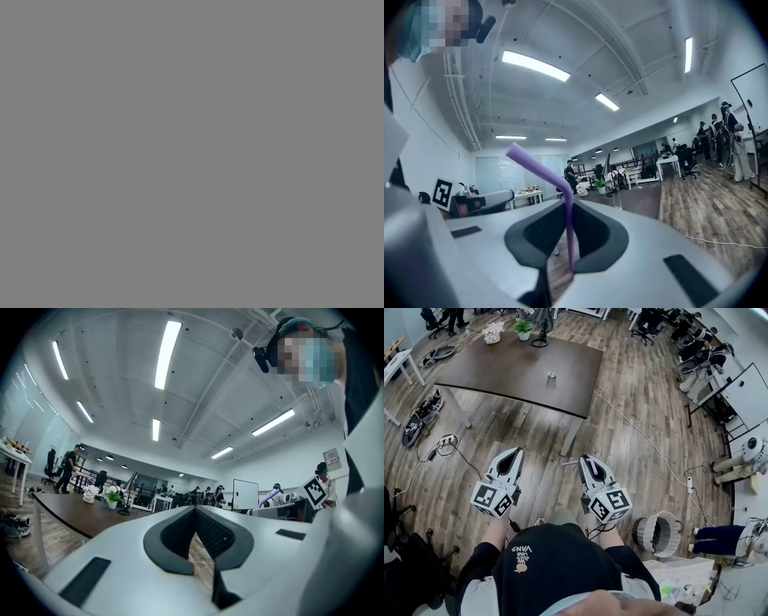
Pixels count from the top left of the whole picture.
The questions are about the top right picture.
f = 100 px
Operator: Range to pixel (611, 102)? Use feet.
Robot: approx. 8.6 ft
Operator: Estimate how far from the lens pixel (595, 106) is. Use feet.
Robot: approx. 13.4 ft
Operator: 20 ft: is pixel (585, 106) farther than that from the camera? Yes or no?
Robot: no
Operator: Is the separation between pixel (576, 113) and the camera under 7 ft? Yes or no?
Robot: no
